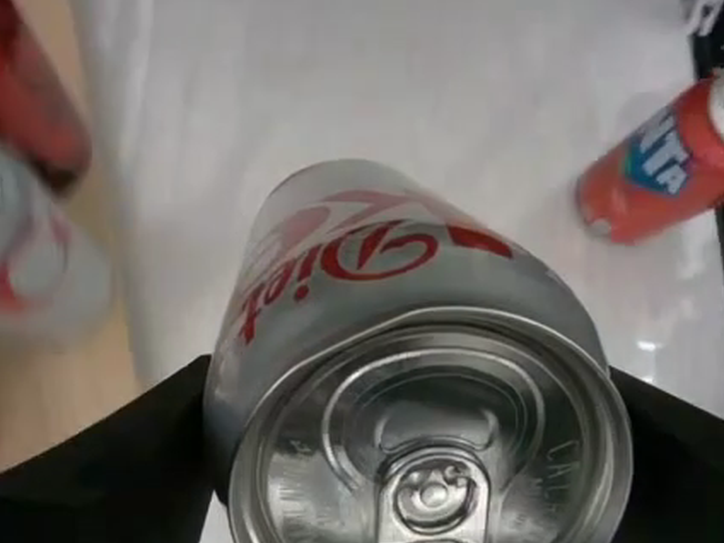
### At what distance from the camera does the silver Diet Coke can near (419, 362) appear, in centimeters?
roughly 8 centimeters

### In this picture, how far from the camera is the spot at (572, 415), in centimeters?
roughly 8 centimeters

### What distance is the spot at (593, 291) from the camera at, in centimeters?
roughly 39 centimeters

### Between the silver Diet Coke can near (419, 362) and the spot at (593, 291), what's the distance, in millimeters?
roughly 351 millimeters

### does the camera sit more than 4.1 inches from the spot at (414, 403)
nope

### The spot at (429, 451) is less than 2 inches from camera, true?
nope

